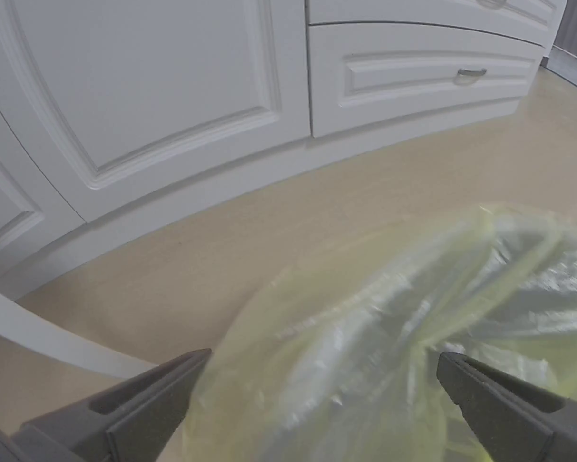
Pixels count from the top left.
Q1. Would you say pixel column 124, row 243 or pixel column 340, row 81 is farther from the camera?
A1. pixel column 124, row 243

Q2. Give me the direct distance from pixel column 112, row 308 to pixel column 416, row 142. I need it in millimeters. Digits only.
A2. 695

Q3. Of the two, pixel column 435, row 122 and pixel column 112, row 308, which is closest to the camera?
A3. pixel column 112, row 308

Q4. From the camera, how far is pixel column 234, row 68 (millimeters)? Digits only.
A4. 285

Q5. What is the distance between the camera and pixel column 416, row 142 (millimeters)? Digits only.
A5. 513

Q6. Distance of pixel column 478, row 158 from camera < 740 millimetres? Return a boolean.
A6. true

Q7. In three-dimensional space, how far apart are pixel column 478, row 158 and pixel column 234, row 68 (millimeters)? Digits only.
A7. 548

